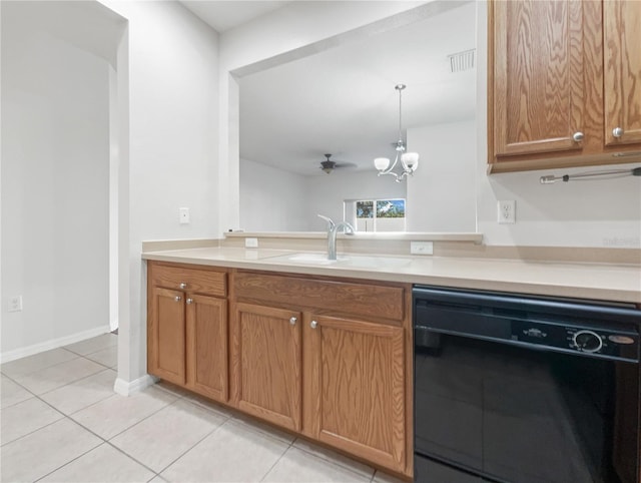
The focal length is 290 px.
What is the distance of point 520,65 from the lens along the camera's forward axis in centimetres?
116

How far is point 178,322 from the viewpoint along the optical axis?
178 cm

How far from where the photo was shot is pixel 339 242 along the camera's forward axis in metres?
1.96

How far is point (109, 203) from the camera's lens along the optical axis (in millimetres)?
2922

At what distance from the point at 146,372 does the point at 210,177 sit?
1476 millimetres

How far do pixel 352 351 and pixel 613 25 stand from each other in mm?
1502

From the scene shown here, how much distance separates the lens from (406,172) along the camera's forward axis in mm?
3973

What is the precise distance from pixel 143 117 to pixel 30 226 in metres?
1.49

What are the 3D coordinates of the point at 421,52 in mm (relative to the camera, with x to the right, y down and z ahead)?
(898, -1684, 2617)

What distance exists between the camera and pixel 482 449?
997mm

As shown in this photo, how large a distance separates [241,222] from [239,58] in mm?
4367

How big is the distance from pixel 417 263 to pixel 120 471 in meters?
1.63

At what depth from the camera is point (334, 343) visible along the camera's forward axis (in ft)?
4.17

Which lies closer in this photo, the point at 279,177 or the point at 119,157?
the point at 119,157

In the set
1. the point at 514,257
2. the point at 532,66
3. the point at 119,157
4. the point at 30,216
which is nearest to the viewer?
the point at 532,66

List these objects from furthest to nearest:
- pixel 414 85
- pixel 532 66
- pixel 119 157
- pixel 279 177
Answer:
pixel 279 177 → pixel 414 85 → pixel 119 157 → pixel 532 66

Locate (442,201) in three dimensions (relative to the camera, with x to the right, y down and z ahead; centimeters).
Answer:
(172, -56, 416)

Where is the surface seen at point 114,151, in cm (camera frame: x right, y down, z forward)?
(-198, -86, 283)

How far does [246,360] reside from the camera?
59.2 inches

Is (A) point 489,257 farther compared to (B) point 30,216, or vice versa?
(B) point 30,216

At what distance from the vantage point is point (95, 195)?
2.82 metres

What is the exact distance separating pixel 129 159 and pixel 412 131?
12.9ft

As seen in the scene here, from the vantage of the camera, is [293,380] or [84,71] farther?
[84,71]
